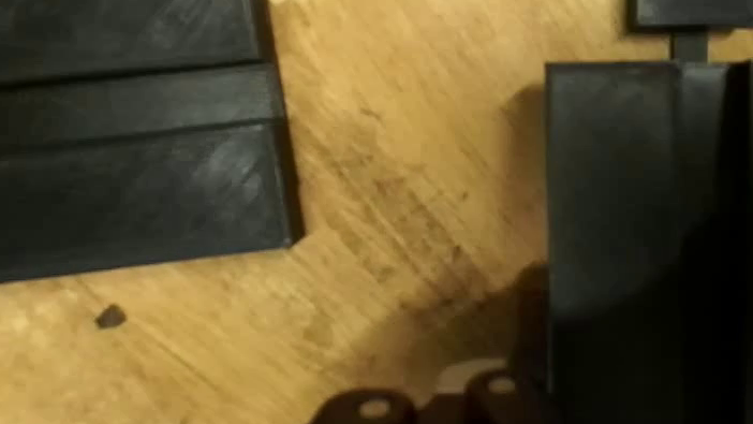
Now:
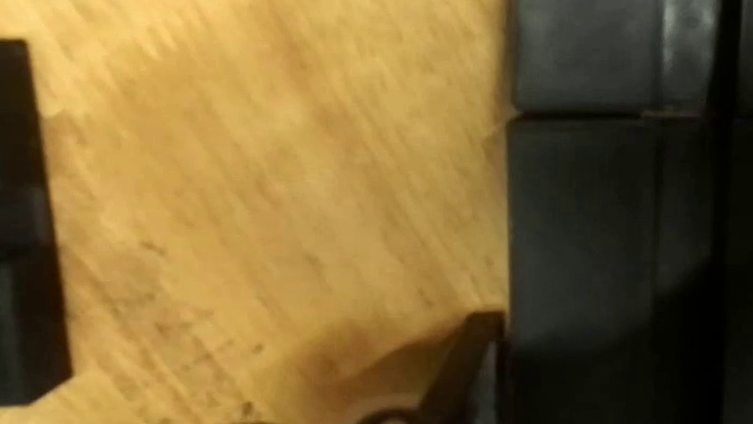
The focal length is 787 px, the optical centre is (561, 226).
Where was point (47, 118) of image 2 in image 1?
[276, 5]
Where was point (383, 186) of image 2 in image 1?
[563, 42]
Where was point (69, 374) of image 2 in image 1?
[302, 234]
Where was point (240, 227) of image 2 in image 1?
[444, 88]
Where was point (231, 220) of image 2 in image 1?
[436, 83]
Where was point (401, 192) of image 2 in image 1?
[578, 47]
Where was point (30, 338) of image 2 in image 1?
[286, 190]
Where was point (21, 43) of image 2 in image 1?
out of view
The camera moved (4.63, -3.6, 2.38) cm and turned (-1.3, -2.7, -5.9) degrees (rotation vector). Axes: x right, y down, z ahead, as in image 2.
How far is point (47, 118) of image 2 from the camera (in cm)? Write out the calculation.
In image 1: (276, 5)
Lens distortion: small
Without the rotation = (276, 5) rotated by (1.3, 2.7, 5.9) degrees = (340, -37)
Disparity in x = 340 − 47 = 293 px
Pixels from centre = 340 − 561 = -221 px
Depth = (focal length × move right − pixels from centre × move ahead) ÷ disparity = (787 × 4.63 − (-221) × 2.38) ÷ 293 = (3643.81 − (-525.98)) ÷ 293 = 4169.79 ÷ 293 = 14.2 cm
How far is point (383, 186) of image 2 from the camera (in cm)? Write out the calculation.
In image 1: (563, 42)
Lens distortion: small
Without the rotation = (563, 42) rotated by (1.3, 2.7, 5.9) degrees = (620, 26)
Disparity in x = 620 − 383 = 237 px
Pixels from centre = 620 − 561 = 59 px
Depth = (focal length × move right − pixels from centre × move ahead) ÷ disparity = (787 × 4.63 − 59 × 2.38) ÷ 237 = (3643.81 − 140.42) ÷ 237 = 3503.39 ÷ 237 = 14.8 cm
